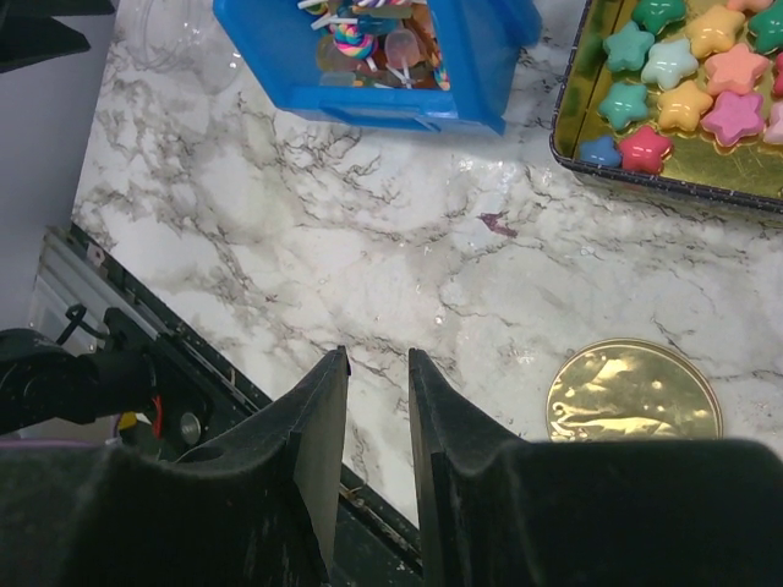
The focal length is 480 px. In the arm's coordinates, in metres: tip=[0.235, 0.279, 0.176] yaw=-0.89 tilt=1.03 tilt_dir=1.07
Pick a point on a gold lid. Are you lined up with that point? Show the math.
Gold lid: at (624, 388)
Spot straight below the gripper: (534, 339)
Offset right in the picture ≈ 0.050 m
Offset up in the picture ≈ -0.025 m
Picture right, in the arm's axes = (cos(yaw), sin(yaw)) = (cos(-0.89), sin(-0.89)) = (0.629, -0.777)
Picture up, in the arm's axes = (-sin(yaw), cos(yaw)) = (0.777, 0.629)
Move = offset right · picture right + offset up · picture up = 0.050 · (0.629, -0.777) + (-0.025) · (0.777, 0.629) = (0.012, -0.055) m
New position = tip + move = (0.235, 0.279) + (0.012, -0.055) = (0.247, 0.224) m
Length of the move = √(0.012² + (-0.055)²) = 0.056 m
Lined up (within 0.02 m)? 0.056 ≥ 0.02, so no
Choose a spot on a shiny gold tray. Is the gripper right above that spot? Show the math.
Shiny gold tray: at (743, 176)
Spot straight below the gripper: (534, 339)
Offset right in the picture ≈ 0.105 m
Offset up in the picture ≈ 0.077 m
Picture right, in the arm's axes = (cos(yaw), sin(yaw)) = (cos(-0.89), sin(-0.89)) = (0.629, -0.777)
Picture up, in the arm's axes = (-sin(yaw), cos(yaw)) = (0.777, 0.629)
Move = offset right · picture right + offset up · picture up = 0.105 · (0.629, -0.777) + 0.077 · (0.777, 0.629) = (0.126, -0.033) m
New position = tip + move = (0.235, 0.279) + (0.126, -0.033) = (0.361, 0.246) m
Length of the move = √(0.126² + (-0.033)²) = 0.130 m
Lined up (within 0.02 m)? 0.130 ≥ 0.02, so no
